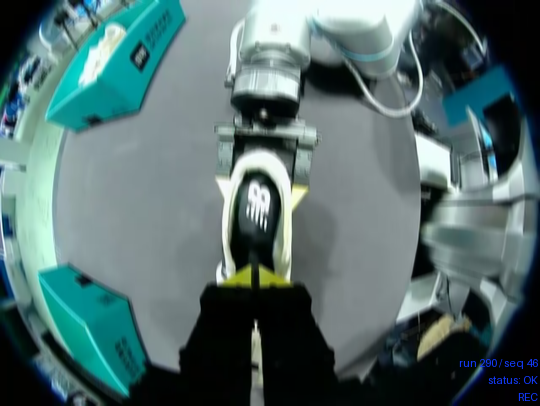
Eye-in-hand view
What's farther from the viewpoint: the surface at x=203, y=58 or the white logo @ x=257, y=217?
the surface at x=203, y=58

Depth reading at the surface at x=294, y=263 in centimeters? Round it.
27 centimetres

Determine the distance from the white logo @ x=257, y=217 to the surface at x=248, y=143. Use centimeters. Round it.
12 centimetres

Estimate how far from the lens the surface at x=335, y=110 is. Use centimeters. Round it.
28 centimetres

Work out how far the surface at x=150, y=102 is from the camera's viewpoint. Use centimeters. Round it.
27 centimetres

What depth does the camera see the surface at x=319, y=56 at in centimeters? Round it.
28 centimetres

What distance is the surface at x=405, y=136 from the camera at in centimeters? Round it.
28 centimetres

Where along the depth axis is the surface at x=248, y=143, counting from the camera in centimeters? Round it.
27 centimetres

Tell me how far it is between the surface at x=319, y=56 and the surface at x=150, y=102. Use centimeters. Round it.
37 centimetres

